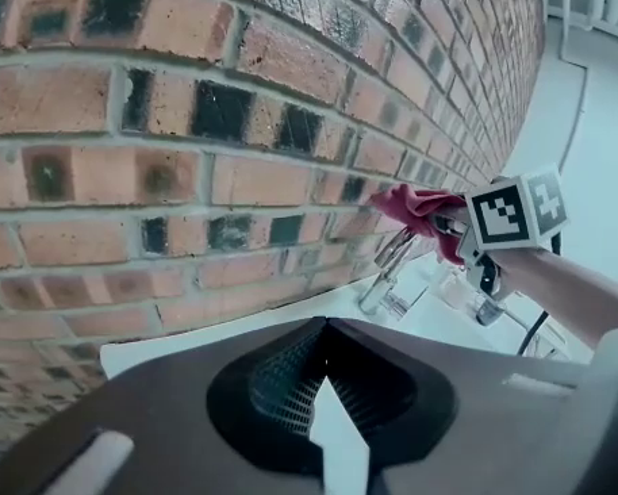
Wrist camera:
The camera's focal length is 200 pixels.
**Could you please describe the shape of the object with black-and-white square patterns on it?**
It is shaped like a cube.

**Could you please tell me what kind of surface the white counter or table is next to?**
A brick wall

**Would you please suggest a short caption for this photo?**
Gripper's view beside a brick wall

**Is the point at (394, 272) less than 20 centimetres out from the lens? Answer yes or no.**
no

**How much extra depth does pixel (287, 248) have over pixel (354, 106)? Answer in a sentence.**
Pixel (287, 248) is more remote from the camera than pixel (354, 106) by 9 centimetres.

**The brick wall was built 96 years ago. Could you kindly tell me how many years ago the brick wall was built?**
The brick wall was built 96 years ago.

